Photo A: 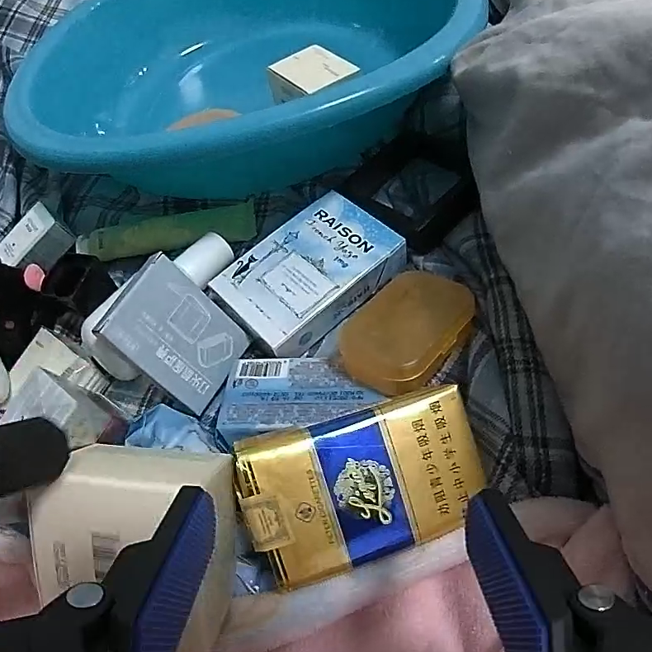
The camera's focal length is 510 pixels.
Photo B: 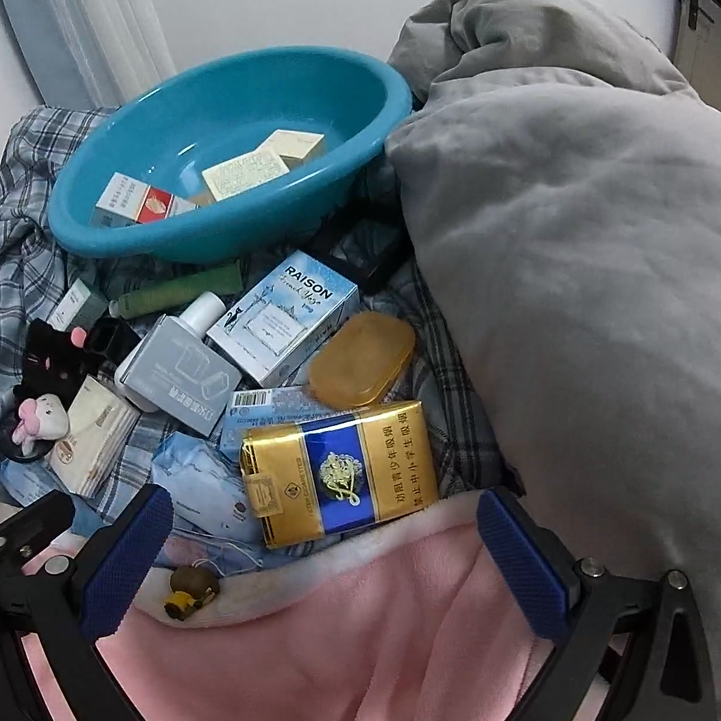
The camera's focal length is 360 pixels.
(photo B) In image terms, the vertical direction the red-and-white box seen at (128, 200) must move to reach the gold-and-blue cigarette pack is down.
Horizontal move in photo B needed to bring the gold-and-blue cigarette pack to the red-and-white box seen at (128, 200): left.
